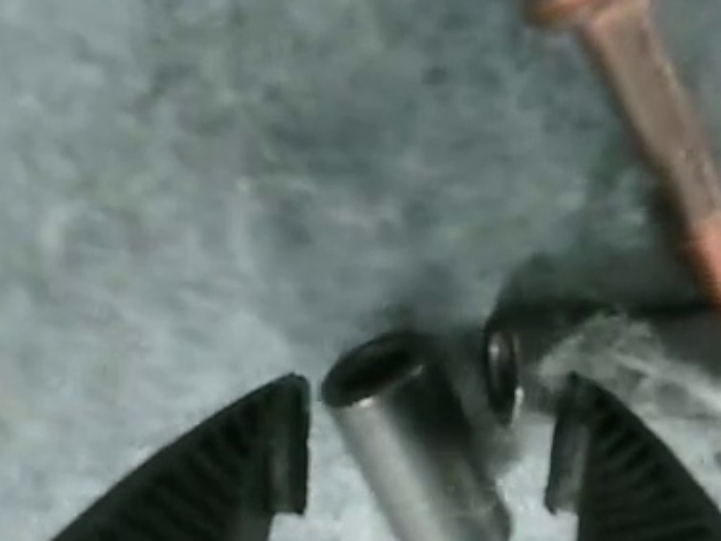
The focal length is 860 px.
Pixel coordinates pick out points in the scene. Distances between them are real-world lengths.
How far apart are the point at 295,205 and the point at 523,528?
0.064 metres

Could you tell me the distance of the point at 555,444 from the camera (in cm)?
12.5

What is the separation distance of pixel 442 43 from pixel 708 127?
0.040 metres

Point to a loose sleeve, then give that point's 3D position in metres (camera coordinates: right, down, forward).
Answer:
(414,455), at (0.008, 0.026, 0.123)

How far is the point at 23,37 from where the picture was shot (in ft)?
0.341

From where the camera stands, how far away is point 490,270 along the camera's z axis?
0.405ft

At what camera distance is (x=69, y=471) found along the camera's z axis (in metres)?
0.124

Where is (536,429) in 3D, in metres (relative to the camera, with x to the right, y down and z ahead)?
(0.027, 0.024, 0.133)

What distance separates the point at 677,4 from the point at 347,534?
8.9 centimetres

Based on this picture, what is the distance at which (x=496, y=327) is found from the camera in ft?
0.410

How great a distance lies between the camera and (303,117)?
0.111 metres

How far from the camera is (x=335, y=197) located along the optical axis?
116 millimetres

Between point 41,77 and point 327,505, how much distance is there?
7.3cm

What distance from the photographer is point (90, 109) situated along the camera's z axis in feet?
0.355

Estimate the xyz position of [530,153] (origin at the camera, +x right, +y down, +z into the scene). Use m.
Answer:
(0.023, -0.016, 0.118)
